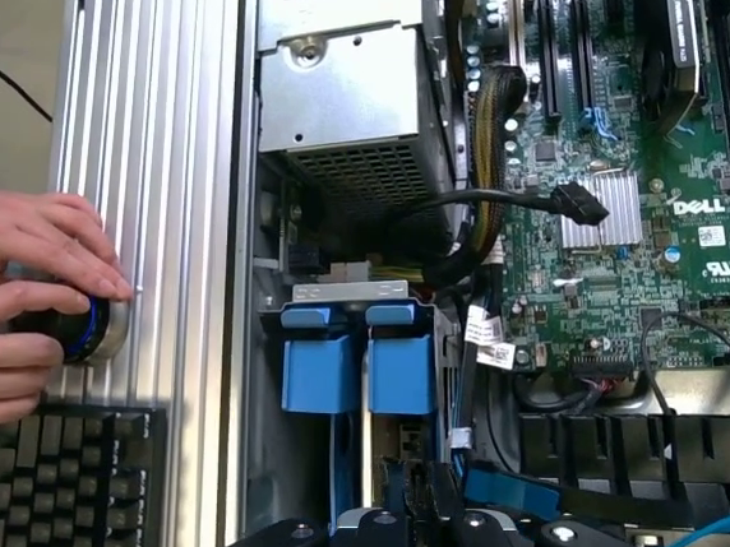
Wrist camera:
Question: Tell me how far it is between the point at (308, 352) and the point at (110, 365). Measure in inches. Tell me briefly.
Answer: Around 10.9 in, point to point.

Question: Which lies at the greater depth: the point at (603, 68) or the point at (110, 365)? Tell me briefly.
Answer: The point at (110, 365) sits farther back.

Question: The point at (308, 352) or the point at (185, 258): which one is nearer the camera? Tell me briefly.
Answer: Should be the point at (308, 352).

